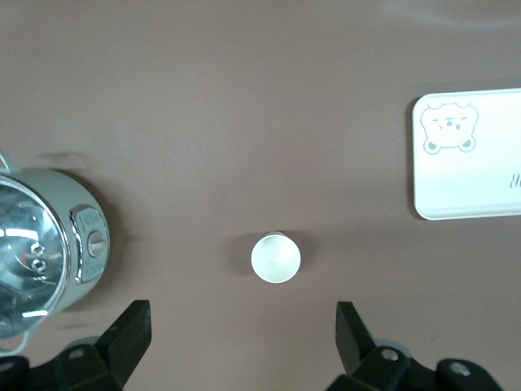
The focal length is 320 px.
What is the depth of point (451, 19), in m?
0.55
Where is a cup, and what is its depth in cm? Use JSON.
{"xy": [275, 254], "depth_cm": 53.4}
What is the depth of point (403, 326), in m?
0.59
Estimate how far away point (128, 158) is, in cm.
56.3
